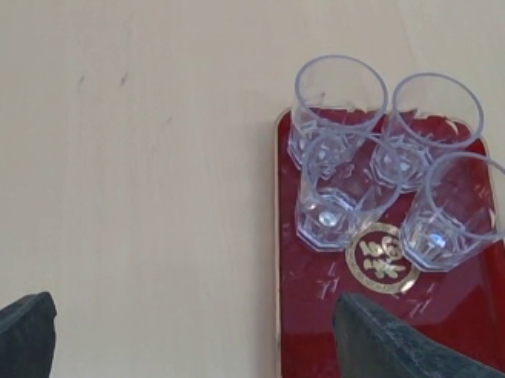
How far must you still advance to be level with the dark red rectangular tray @ <459, 314>, in inches? Leave out the unit.
Answer: 5.3
can u tell if the dark red rectangular tray @ <459, 314> is left or right of gripper
Answer: right
